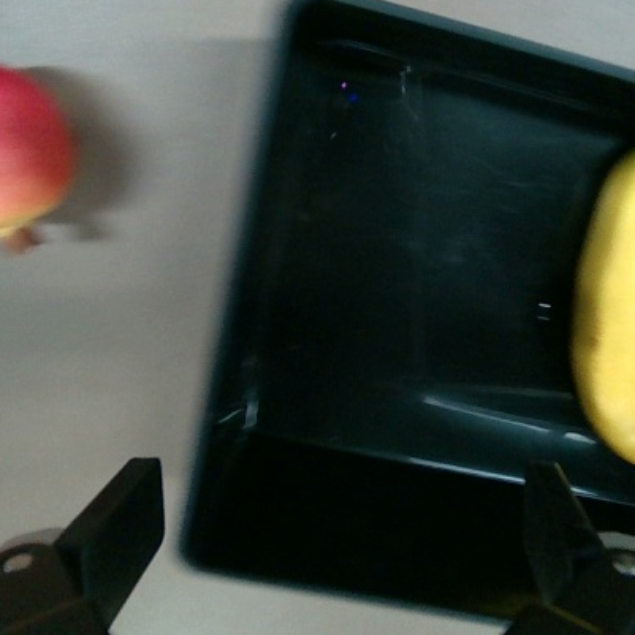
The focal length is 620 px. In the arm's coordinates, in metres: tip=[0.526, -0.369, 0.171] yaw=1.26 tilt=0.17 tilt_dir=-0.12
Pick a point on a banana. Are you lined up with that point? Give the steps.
Banana: at (632, 301)
Going straight down, the gripper lands at: (351, 294)
Gap right in the image ≈ 0.138 m
Gap up in the image ≈ 0.004 m
Image right, in the arm's axes = (cos(yaw), sin(yaw)) = (cos(1.26), sin(1.26)) = (0.306, 0.952)
Image up, in the arm's axes = (-sin(yaw), cos(yaw)) = (-0.952, 0.306)
Move = gap right × image right + gap up × image up = 0.138 × (0.306, 0.952) + 0.004 × (-0.952, 0.306) = (0.038, 0.133) m
Goal = tip + move = (0.526, -0.369) + (0.038, 0.133) = (0.564, -0.236) m
Length of the move = √(0.038² + 0.133²) = 0.138 m
Lined up (within 0.02 m)? 0.138 ≥ 0.02, so no
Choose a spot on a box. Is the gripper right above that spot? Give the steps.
Box: at (379, 319)
Going straight down, the gripper lands at: (351, 294)
Gap right in the image ≈ 0.015 m
Gap up in the image ≈ -0.015 m
Image right, in the arm's axes = (cos(yaw), sin(yaw)) = (cos(1.26), sin(1.26)) = (0.306, 0.952)
Image up, in the arm's axes = (-sin(yaw), cos(yaw)) = (-0.952, 0.306)
Move = gap right × image right + gap up × image up = 0.015 × (0.306, 0.952) + (-0.015) × (-0.952, 0.306) = (0.019, 0.010) m
Goal = tip + move = (0.526, -0.369) + (0.019, 0.010) = (0.545, -0.359) m
Length of the move = √(0.019² + 0.010²) = 0.021 m
Lined up (within 0.02 m)? 0.021 ≥ 0.02, so no
